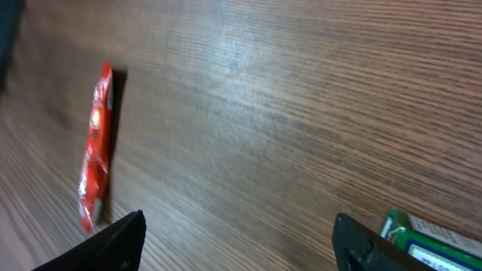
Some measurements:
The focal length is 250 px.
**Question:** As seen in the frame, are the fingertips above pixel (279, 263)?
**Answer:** yes

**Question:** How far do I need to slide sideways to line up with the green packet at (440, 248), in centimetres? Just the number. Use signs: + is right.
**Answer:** 8

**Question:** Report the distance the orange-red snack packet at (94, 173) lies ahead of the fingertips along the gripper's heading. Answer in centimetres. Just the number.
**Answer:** 11

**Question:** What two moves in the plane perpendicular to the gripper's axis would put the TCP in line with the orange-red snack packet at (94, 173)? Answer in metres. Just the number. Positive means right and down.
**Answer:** [-0.13, 0.05]

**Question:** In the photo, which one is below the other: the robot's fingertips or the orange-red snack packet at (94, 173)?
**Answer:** the robot's fingertips

